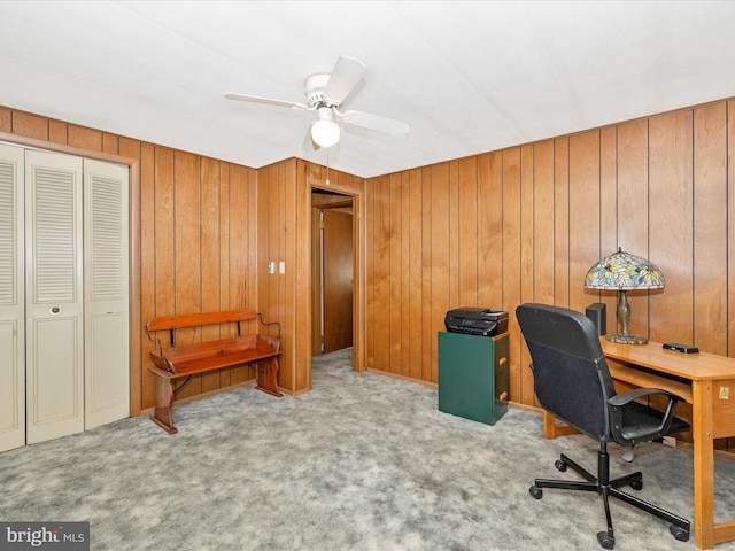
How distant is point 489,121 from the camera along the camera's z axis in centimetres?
275

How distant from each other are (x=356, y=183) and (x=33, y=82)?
2.93m

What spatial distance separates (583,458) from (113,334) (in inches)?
147

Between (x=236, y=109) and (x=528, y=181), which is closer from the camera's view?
(x=236, y=109)

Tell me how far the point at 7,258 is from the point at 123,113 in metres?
1.31

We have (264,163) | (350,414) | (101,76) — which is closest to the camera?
(101,76)

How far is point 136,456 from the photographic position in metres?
2.45

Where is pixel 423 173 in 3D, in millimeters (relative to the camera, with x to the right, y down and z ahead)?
(623, -1137, 3979)

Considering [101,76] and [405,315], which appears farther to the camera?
[405,315]

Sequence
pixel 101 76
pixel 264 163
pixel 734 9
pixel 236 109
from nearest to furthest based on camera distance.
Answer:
pixel 734 9, pixel 101 76, pixel 236 109, pixel 264 163

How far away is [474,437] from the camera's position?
8.91ft

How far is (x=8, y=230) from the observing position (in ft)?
8.20

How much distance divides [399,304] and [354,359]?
37.7 inches

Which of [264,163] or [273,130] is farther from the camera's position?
[264,163]

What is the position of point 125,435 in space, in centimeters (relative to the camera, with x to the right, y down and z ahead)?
(-188, 125, 277)

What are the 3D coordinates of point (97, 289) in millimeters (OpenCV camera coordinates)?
(-2208, 117, 2904)

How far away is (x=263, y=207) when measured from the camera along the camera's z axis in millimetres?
3967

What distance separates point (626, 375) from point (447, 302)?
1.79 metres

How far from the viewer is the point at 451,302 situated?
3.79 metres

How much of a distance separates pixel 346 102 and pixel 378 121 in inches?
15.9

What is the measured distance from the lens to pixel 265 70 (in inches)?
79.1

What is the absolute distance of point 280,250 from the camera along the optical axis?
3.76 meters

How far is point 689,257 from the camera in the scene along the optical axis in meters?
2.54
